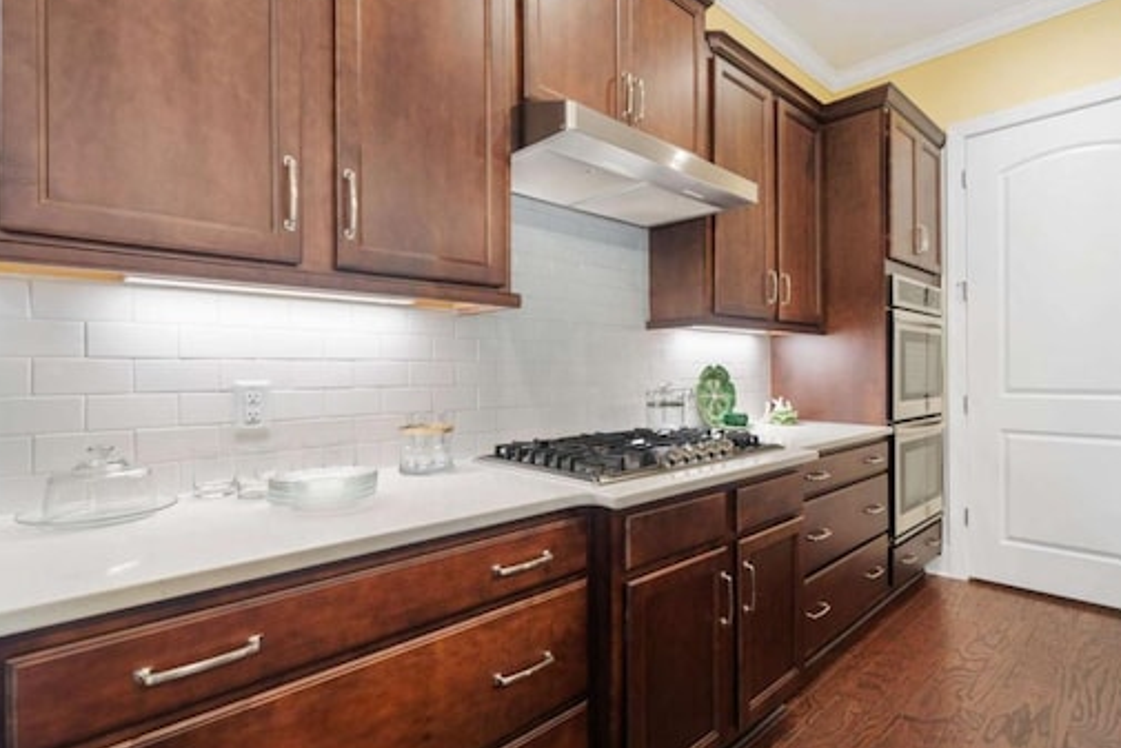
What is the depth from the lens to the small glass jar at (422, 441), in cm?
176.4
